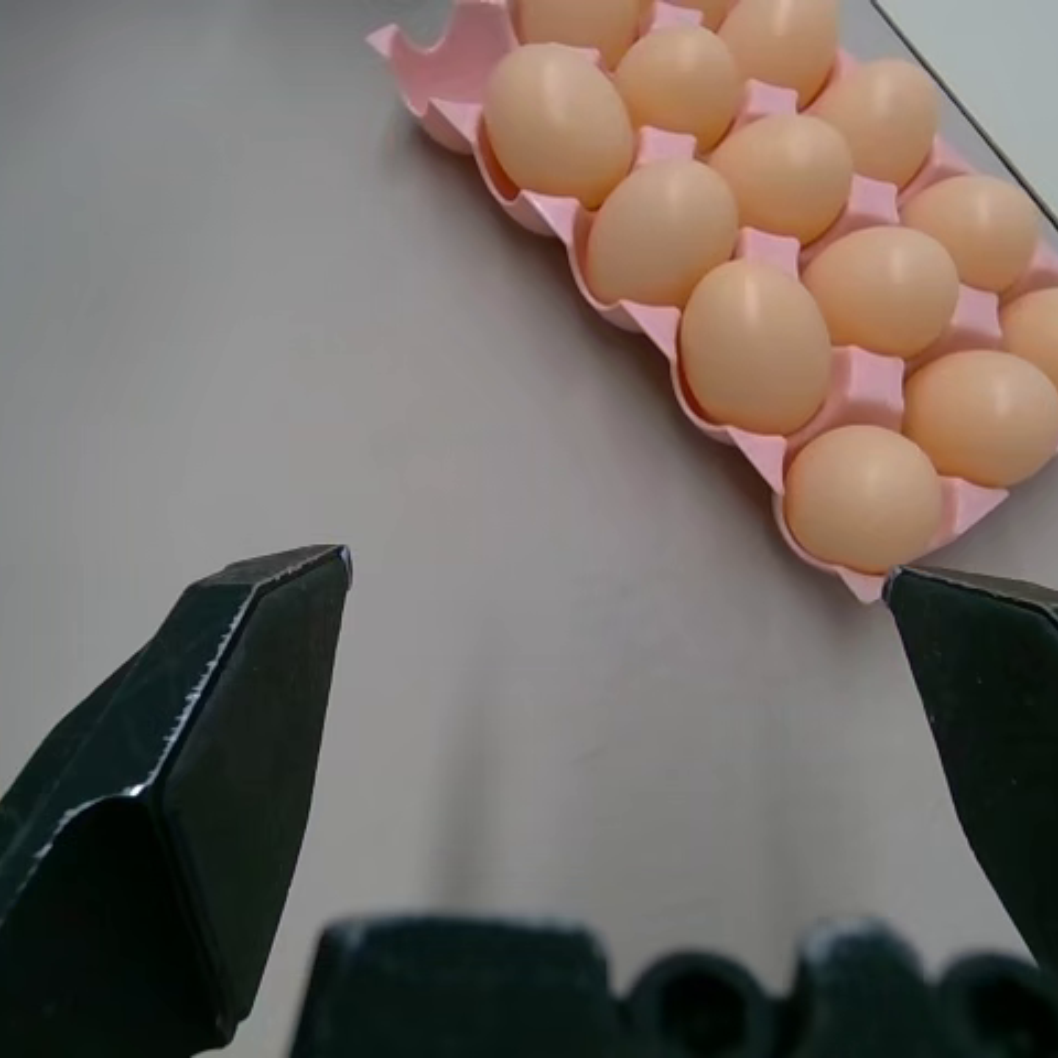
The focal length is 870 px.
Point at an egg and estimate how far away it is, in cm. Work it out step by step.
Pixel: (862, 486)
Endpoints: (785, 499), (942, 499)
Apparent span = 942 - 785 = 157 px
Physical span ≈ 3.8 cm
Depth = focal length × physical span / apparent span = 870 × 3.8 / 157 = 21.1 cm
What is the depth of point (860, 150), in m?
0.266
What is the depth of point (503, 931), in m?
0.051
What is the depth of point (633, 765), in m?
0.210
